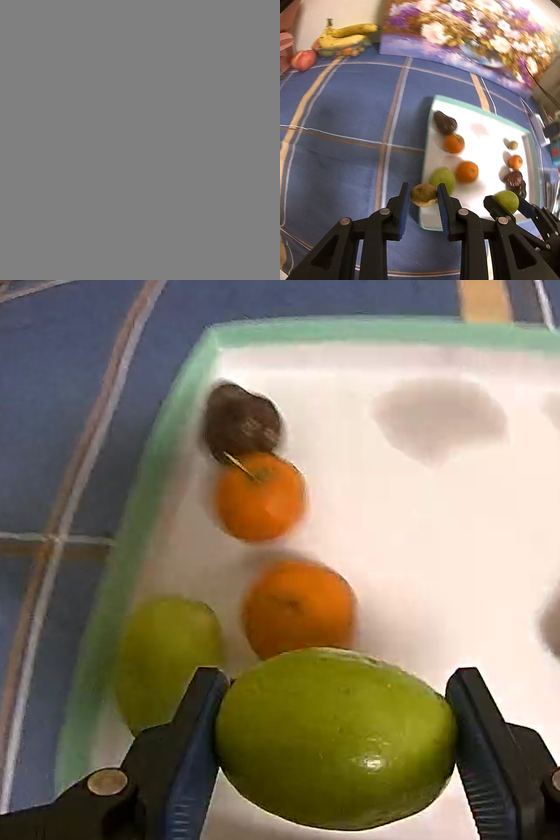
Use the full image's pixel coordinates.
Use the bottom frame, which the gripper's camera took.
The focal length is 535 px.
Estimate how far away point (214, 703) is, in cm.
10.8
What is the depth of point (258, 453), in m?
0.206
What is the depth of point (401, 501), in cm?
21.7
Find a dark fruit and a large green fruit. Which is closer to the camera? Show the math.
Dark fruit: pixel (242, 421), depth ≈ 21.0 cm
Large green fruit: pixel (335, 742), depth ≈ 9.4 cm
Depths: 9.4 < 21.0
Answer: large green fruit
